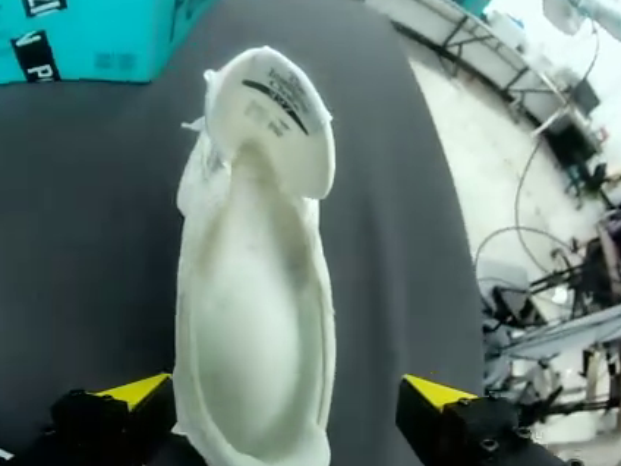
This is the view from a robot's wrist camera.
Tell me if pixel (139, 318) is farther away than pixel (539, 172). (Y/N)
N
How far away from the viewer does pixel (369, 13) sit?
62.8 cm
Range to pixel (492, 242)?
166.6 cm
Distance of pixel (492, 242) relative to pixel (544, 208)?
129.8 cm
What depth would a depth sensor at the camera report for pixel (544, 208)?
230.5 cm
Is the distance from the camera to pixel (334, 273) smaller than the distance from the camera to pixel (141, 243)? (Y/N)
N
